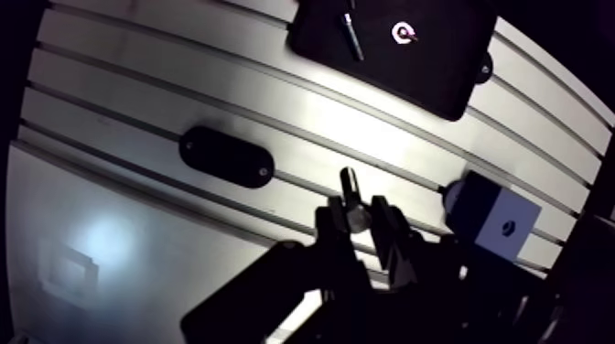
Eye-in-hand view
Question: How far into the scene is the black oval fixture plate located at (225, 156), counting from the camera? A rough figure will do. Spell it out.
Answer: Thirty-six centimetres.

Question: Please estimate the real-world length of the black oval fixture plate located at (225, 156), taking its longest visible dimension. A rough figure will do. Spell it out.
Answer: Ten centimetres.

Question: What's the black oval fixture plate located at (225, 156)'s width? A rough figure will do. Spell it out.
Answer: Four centimetres.

